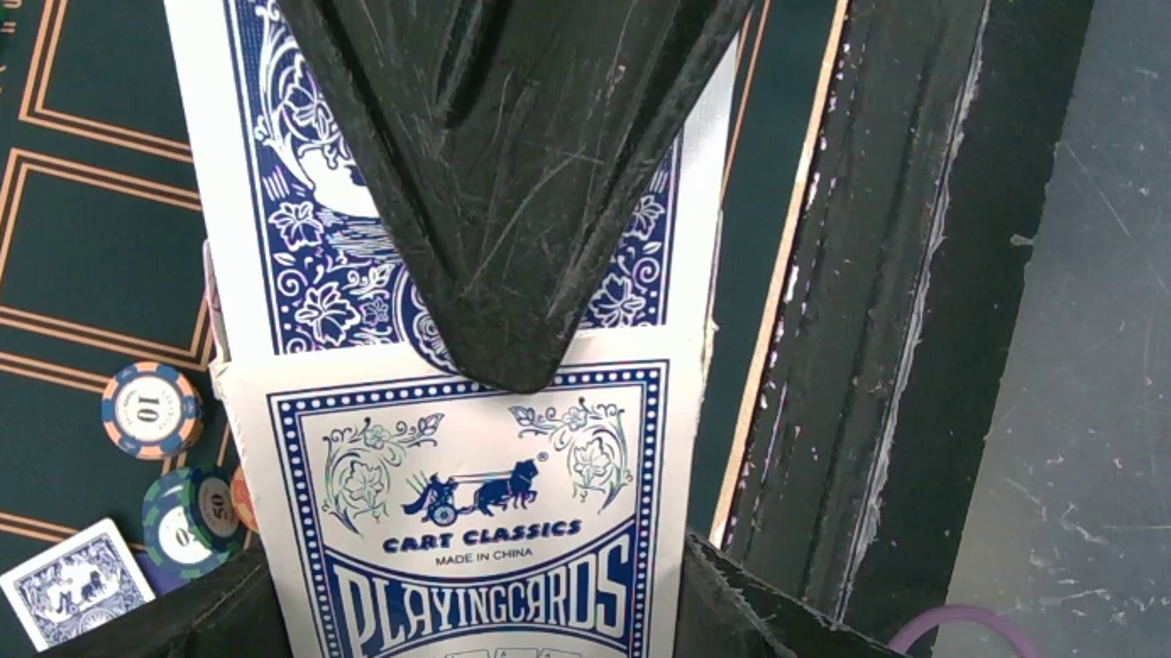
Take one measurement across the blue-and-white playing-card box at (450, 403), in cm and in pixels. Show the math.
Real size ≈ 6.5 cm
Edges: (214, 380), (694, 427)
Apparent size = √((694 - 214)² + (427 - 380)²) = 482 px
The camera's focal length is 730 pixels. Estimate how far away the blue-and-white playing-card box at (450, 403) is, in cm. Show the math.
Distance from the camera = focal length × real size / apparent size = 730 × 6.5 / 482 = 9.8 cm
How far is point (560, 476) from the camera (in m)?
0.104
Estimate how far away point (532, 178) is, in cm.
8.1
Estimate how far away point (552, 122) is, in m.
0.079
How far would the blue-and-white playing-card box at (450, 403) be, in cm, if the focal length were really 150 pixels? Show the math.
Distance from the camera = focal length × real size / apparent size = 150 × 6.5 / 482 = 2.0 cm
